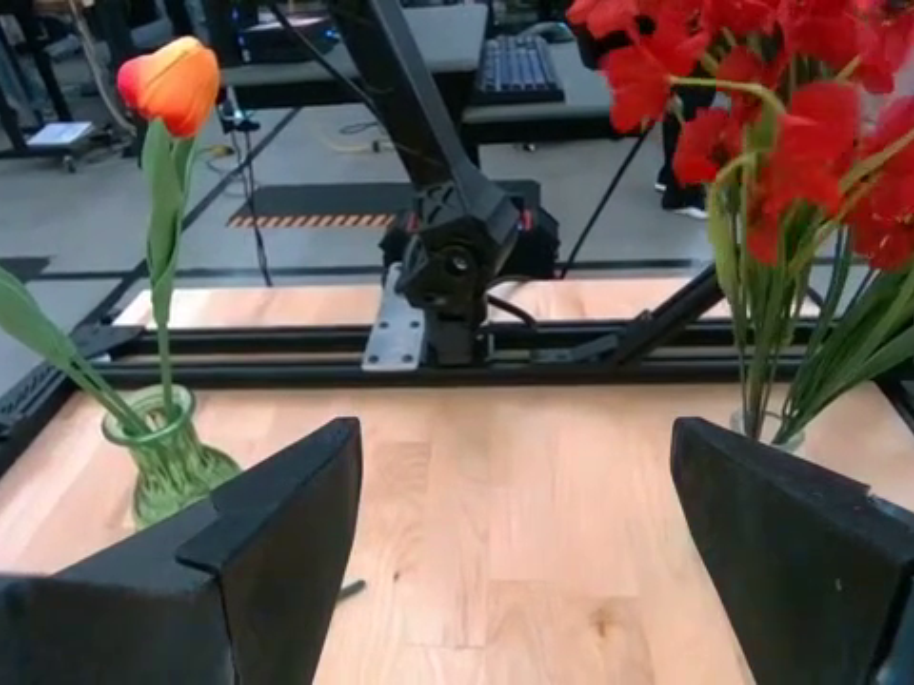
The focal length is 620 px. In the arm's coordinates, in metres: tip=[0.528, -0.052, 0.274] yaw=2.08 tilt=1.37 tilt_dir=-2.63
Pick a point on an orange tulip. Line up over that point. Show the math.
Orange tulip: at (172, 77)
Going straight down, the gripper lands: below the picture
Offset right in the picture ≈ -0.129 m
Offset up in the picture ≈ 0.196 m
Picture right, in the arm's axes = (cos(yaw), sin(yaw)) = (cos(2.08), sin(2.08)) = (-0.487, 0.873)
Picture up, in the arm's axes = (-sin(yaw), cos(yaw)) = (-0.873, -0.487)
Move = offset right × picture right + offset up × picture up = -0.129 × (-0.487, 0.873) + 0.196 × (-0.873, -0.487) = (-0.108, -0.208) m
Target = tip + move = (0.528, -0.052) + (-0.108, -0.208) = (0.420, -0.260) m
Length of the move = √((-0.108)² + (-0.208)²) = 0.234 m
Lined up already (within 0.02 m)? 0.234 ≥ 0.02, so no
